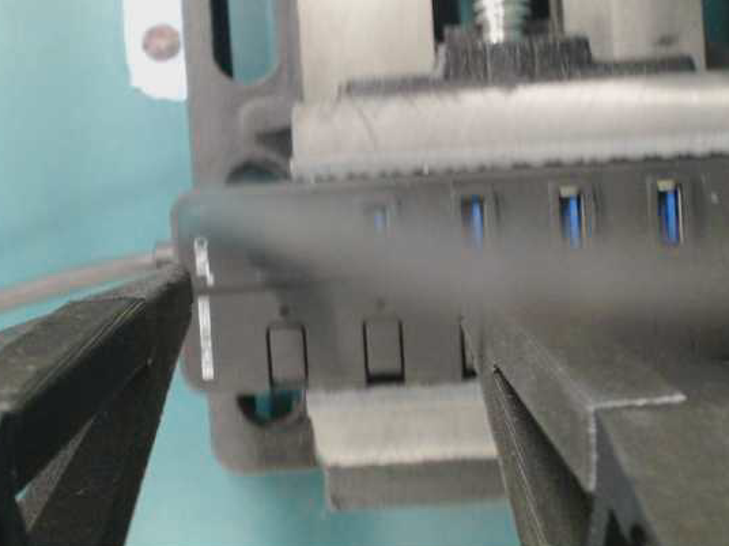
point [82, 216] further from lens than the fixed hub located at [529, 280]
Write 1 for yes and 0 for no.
1
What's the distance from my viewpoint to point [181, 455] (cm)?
24.3 centimeters
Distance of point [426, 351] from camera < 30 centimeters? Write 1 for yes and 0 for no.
1
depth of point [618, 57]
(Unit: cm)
21.3 centimeters
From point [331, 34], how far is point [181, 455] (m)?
0.120 meters
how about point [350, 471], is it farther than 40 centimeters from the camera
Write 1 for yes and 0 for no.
0
